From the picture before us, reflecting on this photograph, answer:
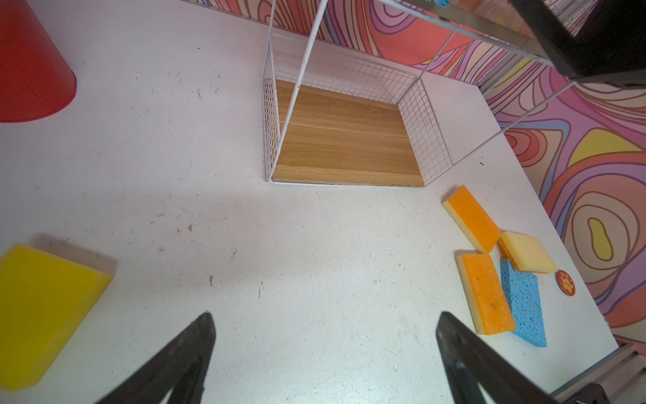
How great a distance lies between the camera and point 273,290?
0.278m

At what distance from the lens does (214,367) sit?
23.0 cm

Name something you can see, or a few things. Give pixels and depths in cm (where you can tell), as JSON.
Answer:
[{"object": "small orange disc", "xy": [566, 283], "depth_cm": 49.0}, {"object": "yellow sponge", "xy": [45, 311]}]

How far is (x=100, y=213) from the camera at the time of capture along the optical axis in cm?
24.6

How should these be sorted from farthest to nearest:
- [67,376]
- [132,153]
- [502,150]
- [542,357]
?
[502,150] > [542,357] > [132,153] > [67,376]

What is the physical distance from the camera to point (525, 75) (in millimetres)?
682

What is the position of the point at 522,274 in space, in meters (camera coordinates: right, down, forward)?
(0.377, 0.137, 0.433)

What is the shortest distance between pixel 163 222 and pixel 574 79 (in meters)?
0.387

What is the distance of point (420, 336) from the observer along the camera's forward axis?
0.325 m

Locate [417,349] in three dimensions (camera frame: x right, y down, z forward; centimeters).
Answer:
(12.8, 19.8, 31.5)

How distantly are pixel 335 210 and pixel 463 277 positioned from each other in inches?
9.93

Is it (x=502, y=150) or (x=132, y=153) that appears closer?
(x=132, y=153)

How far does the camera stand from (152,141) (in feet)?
0.973

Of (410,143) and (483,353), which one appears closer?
(483,353)

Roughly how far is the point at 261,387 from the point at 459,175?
517 millimetres

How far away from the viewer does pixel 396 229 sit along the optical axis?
385mm

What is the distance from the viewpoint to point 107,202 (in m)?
0.252

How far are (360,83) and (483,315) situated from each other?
473 mm
